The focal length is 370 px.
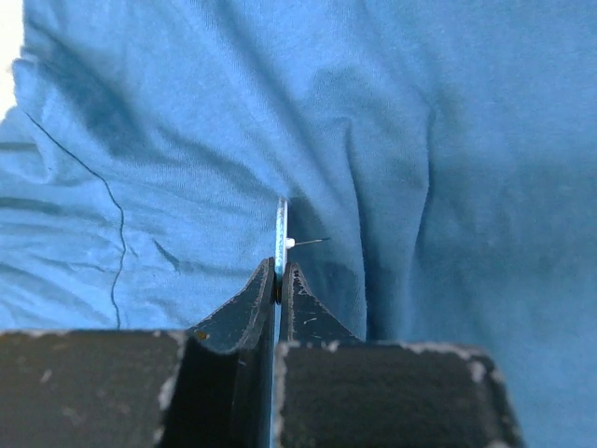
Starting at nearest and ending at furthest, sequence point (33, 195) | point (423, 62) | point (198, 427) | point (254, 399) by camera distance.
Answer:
point (198, 427)
point (254, 399)
point (423, 62)
point (33, 195)

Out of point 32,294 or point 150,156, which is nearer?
point 150,156

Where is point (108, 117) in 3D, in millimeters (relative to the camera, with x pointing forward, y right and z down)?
(154, -80, -46)

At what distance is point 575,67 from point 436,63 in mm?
55

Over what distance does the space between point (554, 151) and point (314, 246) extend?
10.8 cm

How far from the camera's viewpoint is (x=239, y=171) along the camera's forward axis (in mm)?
164

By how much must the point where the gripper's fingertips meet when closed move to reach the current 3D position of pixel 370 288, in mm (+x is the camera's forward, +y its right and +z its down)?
(14, 39, 10)

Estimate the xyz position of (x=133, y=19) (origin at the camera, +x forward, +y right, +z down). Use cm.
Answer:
(16.1, -7.3, -9.3)

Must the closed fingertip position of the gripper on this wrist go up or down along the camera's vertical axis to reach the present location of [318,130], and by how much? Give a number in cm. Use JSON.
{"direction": "up", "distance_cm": 5.9}

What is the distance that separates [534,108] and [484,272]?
0.232 feet

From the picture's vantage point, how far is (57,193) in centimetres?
17.2

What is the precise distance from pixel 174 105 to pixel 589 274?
196 millimetres

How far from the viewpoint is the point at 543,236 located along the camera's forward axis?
0.154 m

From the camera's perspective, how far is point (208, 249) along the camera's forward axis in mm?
170

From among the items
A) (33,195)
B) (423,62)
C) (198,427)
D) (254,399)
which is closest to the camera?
(198,427)

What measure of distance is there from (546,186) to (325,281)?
102 mm

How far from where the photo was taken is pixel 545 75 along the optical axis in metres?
0.146

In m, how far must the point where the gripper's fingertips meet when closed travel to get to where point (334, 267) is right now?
0.027

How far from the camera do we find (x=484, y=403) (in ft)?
0.099

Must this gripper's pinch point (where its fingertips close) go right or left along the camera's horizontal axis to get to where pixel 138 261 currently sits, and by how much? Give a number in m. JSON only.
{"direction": "left", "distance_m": 0.070}

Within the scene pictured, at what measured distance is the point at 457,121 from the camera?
151 mm

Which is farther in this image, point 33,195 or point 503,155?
point 33,195

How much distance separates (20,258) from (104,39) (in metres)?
0.114

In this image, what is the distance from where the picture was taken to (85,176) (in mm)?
164

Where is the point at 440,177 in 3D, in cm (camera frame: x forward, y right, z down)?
(15.5, 6.1, -2.1)

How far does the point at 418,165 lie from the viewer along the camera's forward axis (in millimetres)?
154

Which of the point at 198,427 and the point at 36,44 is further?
the point at 36,44
